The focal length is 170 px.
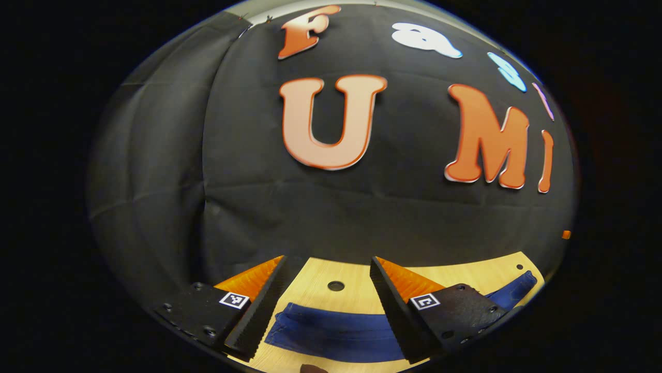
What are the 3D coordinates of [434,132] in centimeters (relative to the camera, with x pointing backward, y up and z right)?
(-35.5, 17.3, 28.0)

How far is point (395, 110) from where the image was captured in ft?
1.154

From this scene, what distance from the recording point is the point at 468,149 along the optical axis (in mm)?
318

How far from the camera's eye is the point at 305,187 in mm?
486

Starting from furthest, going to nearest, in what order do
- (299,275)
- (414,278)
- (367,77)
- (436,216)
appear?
(299,275) → (436,216) → (367,77) → (414,278)

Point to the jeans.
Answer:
(331, 336)

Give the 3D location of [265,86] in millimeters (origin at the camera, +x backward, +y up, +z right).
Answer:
(-395, 363, -203)

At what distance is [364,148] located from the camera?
409 mm

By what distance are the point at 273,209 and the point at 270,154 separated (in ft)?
0.668

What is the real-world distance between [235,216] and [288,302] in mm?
406

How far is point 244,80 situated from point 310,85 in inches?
10.42

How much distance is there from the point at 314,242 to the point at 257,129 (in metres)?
0.475

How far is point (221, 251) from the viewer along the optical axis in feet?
1.889

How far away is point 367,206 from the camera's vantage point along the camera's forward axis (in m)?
0.470

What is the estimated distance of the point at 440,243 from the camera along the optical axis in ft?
1.502

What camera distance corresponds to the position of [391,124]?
369mm

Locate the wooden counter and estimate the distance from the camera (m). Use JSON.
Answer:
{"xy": [316, 274], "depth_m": 0.551}

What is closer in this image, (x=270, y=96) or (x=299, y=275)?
(x=270, y=96)

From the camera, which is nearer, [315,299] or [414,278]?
[414,278]
